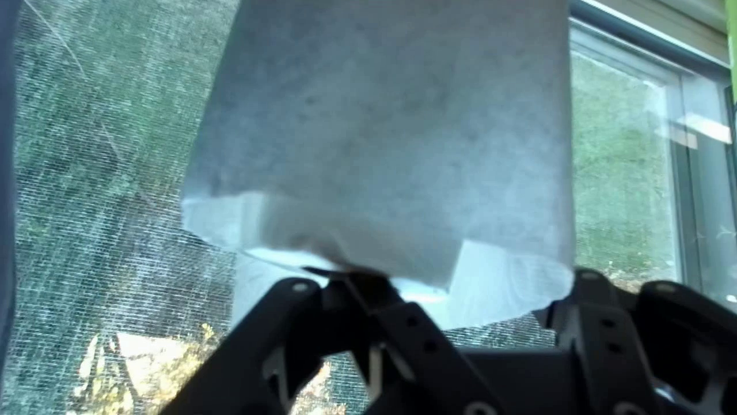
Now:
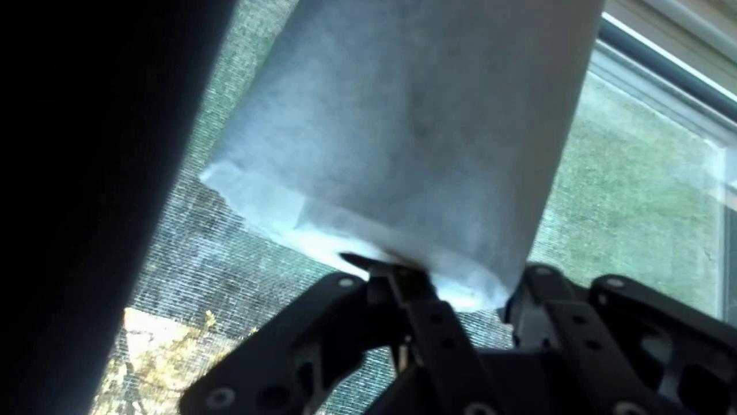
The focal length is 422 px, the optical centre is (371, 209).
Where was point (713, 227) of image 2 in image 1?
[662, 166]
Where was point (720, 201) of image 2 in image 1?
[665, 139]
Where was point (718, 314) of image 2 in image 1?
[675, 252]
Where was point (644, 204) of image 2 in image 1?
[591, 153]
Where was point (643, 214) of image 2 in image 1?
[592, 163]
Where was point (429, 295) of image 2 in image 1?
on the gripper
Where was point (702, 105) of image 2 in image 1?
[635, 48]
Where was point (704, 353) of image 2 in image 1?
on the gripper
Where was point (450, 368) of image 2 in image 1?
on the gripper
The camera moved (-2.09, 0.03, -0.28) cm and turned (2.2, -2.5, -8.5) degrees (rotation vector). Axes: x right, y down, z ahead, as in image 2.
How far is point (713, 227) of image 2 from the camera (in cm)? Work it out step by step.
Match in image 1: (662, 166)
Lens distortion: small
With the camera's turn undone = (662, 166) rotated by (-2.2, 2.5, 8.5) degrees = (692, 227)
Shift in x = 692 - 713 = -21 px
Pixels from centre = 692 - 371 = 321 px
Depth = (focal length · move right - pixels from centre · move ahead) / shift = (422 · (-2.09) - 321 · (-0.28)) / (-21) = (-881.98 - (-89.88)) / (-21) = -792.1 / (-21) = 37.7 cm
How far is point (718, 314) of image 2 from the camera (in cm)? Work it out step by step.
Match in image 1: (675, 252)
Lens distortion: small
With the camera's turn undone = (675, 252) rotated by (-2.2, 2.5, 8.5) degrees = (695, 318)
Shift in x = 695 - 718 = -23 px
Pixels from centre = 695 - 371 = 324 px
Depth = (focal length · move right - pixels from centre · move ahead) / shift = (422 · (-2.09) - 324 · (-0.28)) / (-23) = (-881.98 - (-90.72)) / (-23) = -791.26 / (-23) = 34.4 cm
